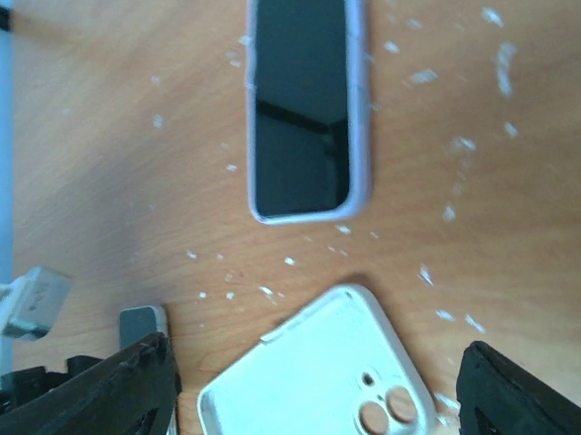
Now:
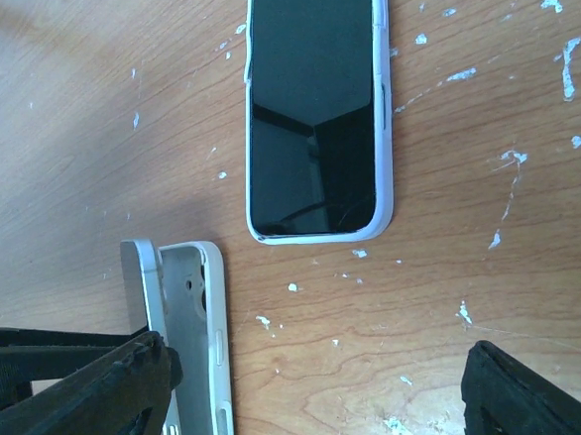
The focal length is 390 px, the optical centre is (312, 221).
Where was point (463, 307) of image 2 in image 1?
[424, 270]
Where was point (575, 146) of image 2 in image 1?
[509, 133]
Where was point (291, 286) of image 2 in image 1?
[288, 260]
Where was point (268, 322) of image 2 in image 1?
[269, 292]
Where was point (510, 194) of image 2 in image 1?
[459, 175]
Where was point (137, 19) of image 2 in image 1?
[157, 32]
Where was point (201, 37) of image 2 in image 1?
[212, 47]
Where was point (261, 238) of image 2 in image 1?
[261, 218]
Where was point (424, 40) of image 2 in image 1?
[395, 48]
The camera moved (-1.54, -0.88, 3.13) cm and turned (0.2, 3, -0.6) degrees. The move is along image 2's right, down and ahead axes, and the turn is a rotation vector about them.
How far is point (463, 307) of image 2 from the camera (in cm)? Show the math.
Same point in image 1: (424, 270)
Lens distortion: small
Corrected for the turn = (424, 270) rotated by (-0.2, -3, 0.6) degrees = (402, 272)
Parallax in x = 402 - 463 = -61 px
Pixels from centre = 402 - 312 = 90 px
Depth = (focal length * move right - pixels from centre * move ahead) / parallax = (390 * (-1.54) - 90 * 3.13) / (-61) = (-600.6 - 281.7) / (-61) = -882.3 / (-61) = 14.5 cm
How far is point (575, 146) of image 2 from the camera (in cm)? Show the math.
Same point in image 1: (509, 133)
Lens distortion: small
Corrected for the turn = (509, 133) rotated by (-0.2, -3, 0.6) degrees = (485, 138)
Parallax in x = 485 - 575 = -90 px
Pixels from centre = 485 - 312 = 173 px
Depth = (focal length * move right - pixels from centre * move ahead) / parallax = (390 * (-1.54) - 173 * 3.13) / (-90) = (-600.6 - 541.49) / (-90) = -1142.09 / (-90) = 12.7 cm
